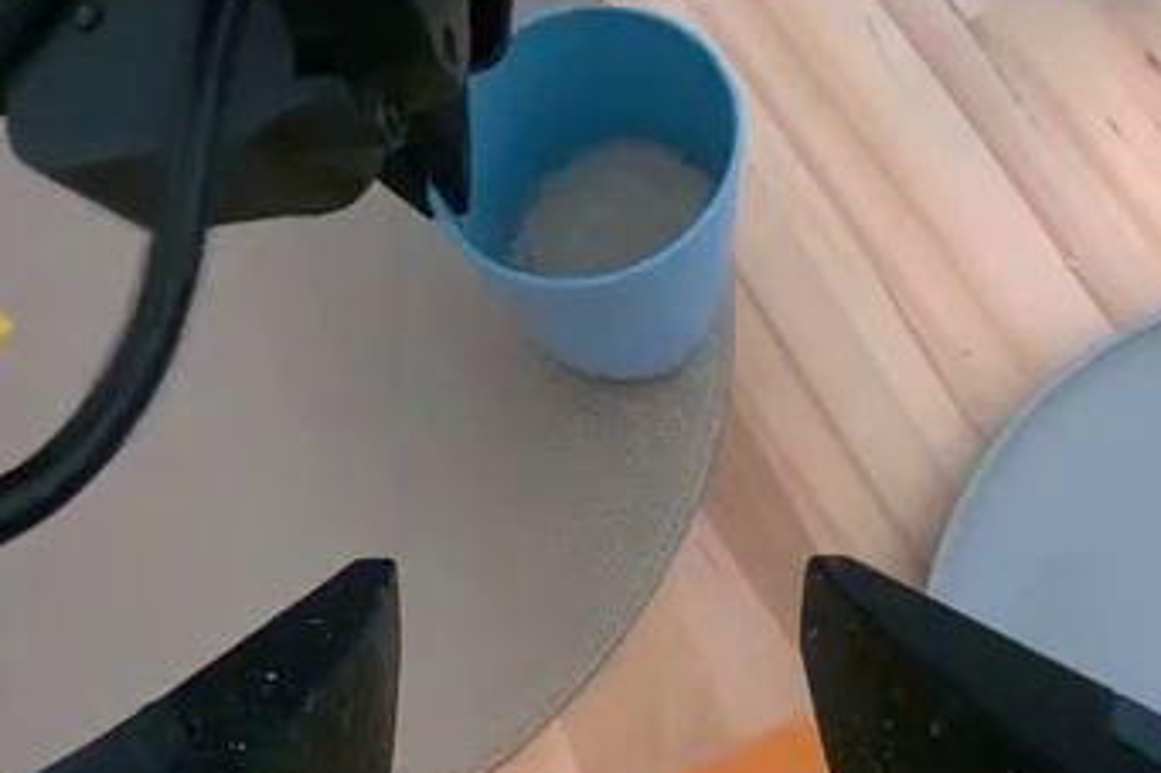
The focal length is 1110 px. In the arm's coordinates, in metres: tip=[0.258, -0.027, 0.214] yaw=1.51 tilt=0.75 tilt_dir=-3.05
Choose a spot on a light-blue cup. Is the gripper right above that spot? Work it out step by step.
Light-blue cup: at (604, 80)
Going straight down, the gripper lands at: (656, 767)
Gap right in the picture ≈ -0.006 m
Gap up in the picture ≈ 0.198 m
Picture right, in the arm's axes = (cos(yaw), sin(yaw)) = (cos(1.51), sin(1.51)) = (0.061, 0.998)
Picture up, in the arm's axes = (-sin(yaw), cos(yaw)) = (-0.998, 0.061)
Move = gap right × picture right + gap up × picture up = -0.006 × (0.061, 0.998) + 0.198 × (-0.998, 0.061) = (-0.198, 0.006) m
Goal = tip + move = (0.258, -0.027) + (-0.198, 0.006) = (0.060, -0.021) m
Length of the move = √((-0.198)² + 0.006²) = 0.198 m
Lined up (within 0.02 m)? 0.198 ≥ 0.02, so no
